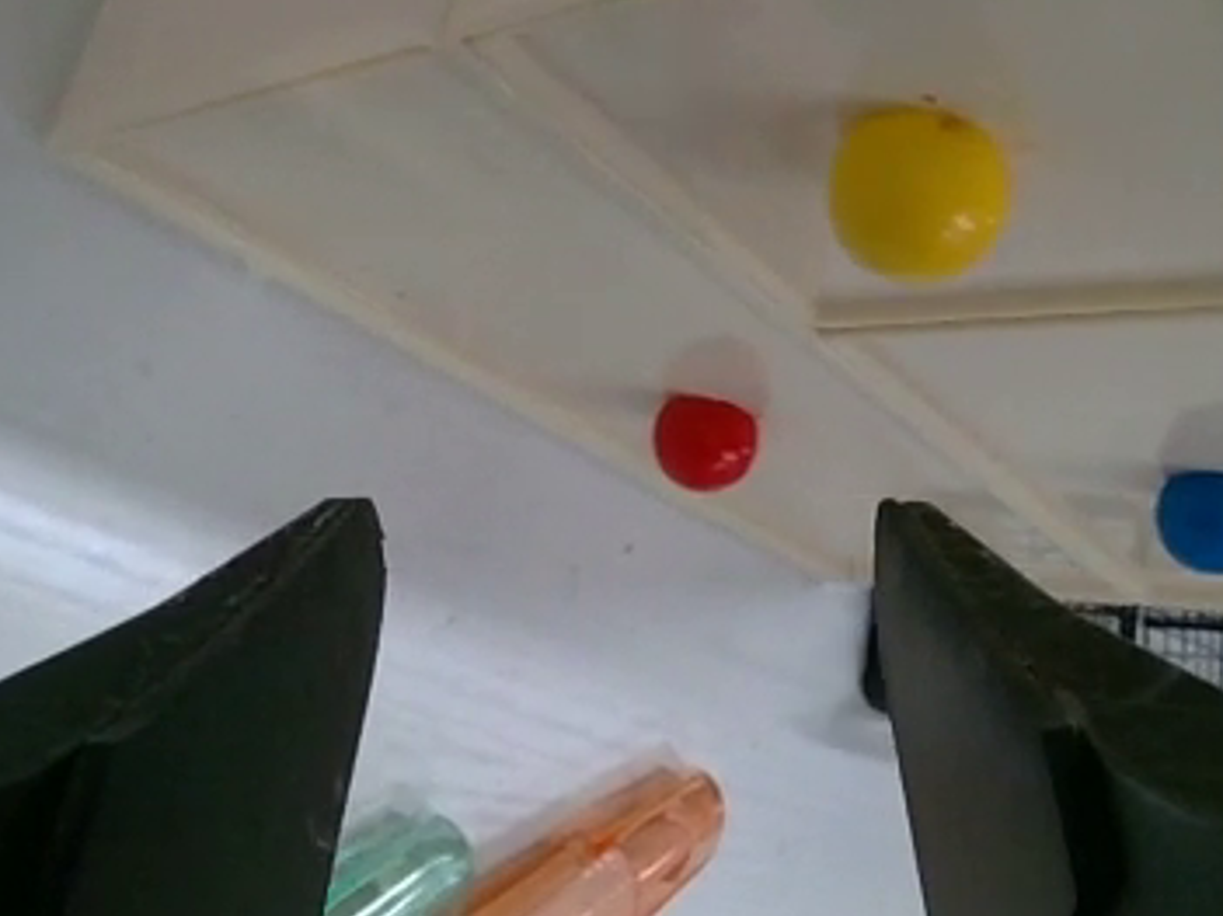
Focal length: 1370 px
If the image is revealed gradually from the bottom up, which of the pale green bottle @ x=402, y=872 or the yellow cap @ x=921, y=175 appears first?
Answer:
the pale green bottle
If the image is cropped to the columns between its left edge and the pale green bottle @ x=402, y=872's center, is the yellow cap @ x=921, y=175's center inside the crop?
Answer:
no
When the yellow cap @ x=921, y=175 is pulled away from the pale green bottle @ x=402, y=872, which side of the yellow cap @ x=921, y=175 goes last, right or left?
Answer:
left
